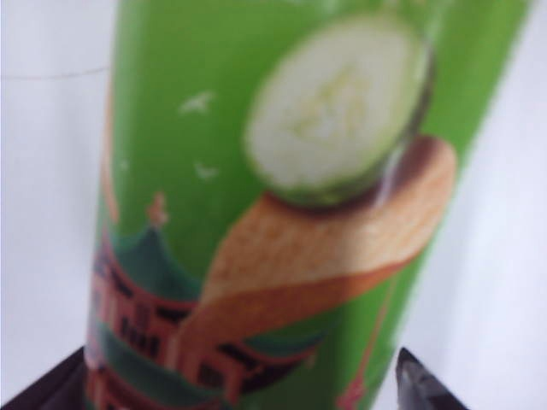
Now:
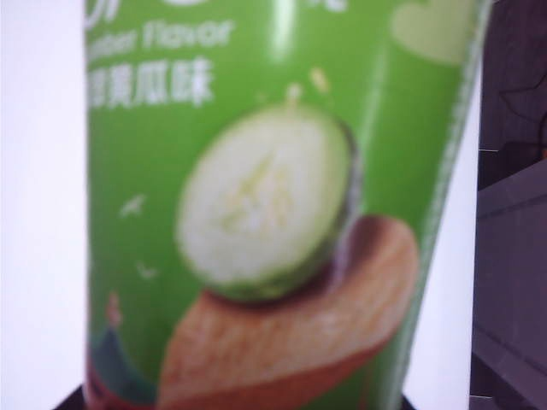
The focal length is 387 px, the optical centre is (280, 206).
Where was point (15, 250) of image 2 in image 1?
out of view
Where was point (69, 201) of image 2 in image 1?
out of view
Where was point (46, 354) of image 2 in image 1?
out of view
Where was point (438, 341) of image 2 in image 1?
out of view
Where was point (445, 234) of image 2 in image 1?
out of view
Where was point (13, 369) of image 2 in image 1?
out of view
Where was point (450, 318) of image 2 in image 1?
out of view
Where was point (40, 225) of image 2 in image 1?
out of view
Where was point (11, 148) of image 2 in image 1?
out of view
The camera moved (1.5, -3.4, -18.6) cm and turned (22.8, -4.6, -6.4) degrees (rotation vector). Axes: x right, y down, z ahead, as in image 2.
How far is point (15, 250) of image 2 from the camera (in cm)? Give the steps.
In image 1: out of view, so can't triangulate
Depth ≈ 31.3 cm
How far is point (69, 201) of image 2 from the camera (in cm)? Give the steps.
In image 1: out of view, so can't triangulate
Depth ≈ 31.4 cm
